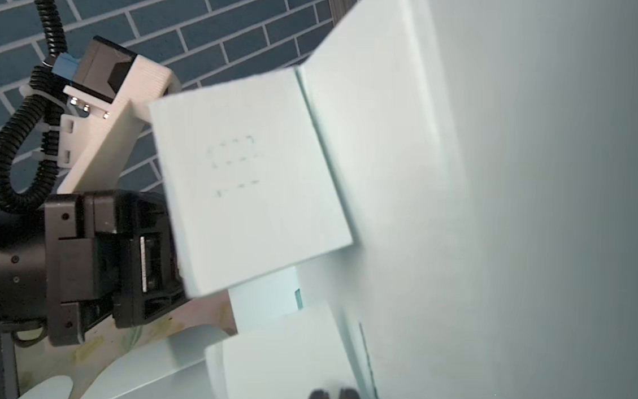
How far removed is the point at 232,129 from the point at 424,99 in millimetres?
50

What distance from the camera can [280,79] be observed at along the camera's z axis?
0.324ft

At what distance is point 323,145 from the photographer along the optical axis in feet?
0.32

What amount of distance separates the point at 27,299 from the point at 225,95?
0.18m

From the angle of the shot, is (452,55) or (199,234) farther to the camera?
(199,234)

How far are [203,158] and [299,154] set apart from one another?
0.02 meters

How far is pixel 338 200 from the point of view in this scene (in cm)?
9.4

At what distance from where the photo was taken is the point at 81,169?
20.6 centimetres

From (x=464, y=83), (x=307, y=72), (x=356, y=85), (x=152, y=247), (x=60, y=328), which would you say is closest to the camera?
(x=464, y=83)

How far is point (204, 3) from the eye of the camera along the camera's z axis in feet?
2.10

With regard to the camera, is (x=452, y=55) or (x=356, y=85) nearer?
(x=452, y=55)

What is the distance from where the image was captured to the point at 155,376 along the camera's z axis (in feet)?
0.70

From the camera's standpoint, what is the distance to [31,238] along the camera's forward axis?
0.651ft

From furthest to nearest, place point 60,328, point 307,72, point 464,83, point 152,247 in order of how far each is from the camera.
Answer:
point 152,247
point 60,328
point 307,72
point 464,83

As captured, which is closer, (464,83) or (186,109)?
(464,83)

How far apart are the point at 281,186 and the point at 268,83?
0.03 m

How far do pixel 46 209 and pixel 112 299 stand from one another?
0.183 feet

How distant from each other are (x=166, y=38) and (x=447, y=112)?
66.0 centimetres

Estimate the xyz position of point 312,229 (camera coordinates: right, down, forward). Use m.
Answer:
(-0.001, 0.006, 0.088)

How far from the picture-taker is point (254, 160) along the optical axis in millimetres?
91

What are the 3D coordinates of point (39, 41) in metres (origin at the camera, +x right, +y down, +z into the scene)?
(-0.374, -0.198, 0.518)

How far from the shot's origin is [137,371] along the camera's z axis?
0.730 feet

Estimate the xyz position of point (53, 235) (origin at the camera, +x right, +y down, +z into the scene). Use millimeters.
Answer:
(-121, 15, 179)
